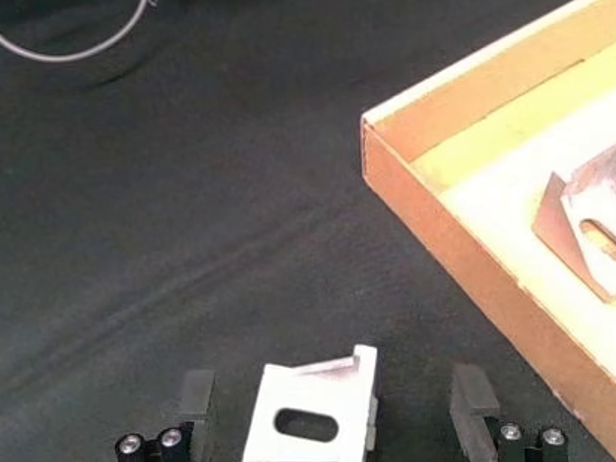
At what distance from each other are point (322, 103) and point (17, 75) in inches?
6.72

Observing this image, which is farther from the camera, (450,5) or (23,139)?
(450,5)

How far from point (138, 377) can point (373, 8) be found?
0.755 feet

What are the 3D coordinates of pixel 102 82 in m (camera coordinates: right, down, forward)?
(-0.110, -0.079, 0.305)

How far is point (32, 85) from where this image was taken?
308 millimetres

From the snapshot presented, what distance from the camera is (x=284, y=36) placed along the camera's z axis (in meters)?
0.315

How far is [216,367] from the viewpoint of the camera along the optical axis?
22.2cm

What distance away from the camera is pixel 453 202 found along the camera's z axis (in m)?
0.252

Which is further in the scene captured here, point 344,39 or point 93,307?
point 344,39

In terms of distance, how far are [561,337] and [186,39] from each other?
243mm

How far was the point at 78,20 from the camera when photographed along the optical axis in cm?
33.4

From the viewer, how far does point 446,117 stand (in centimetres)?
25.5

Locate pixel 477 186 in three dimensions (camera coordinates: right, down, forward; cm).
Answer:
(7.3, -2.0, 25.5)

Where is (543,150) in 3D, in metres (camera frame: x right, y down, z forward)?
(0.105, -0.036, 0.263)

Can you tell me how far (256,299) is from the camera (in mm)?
235

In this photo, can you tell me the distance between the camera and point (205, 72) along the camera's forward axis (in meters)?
0.305

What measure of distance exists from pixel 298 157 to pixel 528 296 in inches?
4.83

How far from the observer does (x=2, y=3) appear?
34.6cm

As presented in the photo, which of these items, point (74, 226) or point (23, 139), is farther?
point (23, 139)

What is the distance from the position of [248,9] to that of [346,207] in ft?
0.486

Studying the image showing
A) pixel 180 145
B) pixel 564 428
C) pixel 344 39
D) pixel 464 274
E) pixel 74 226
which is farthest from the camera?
pixel 344 39

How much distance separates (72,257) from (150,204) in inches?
1.58

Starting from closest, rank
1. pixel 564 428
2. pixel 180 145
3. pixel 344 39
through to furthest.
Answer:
pixel 564 428, pixel 180 145, pixel 344 39
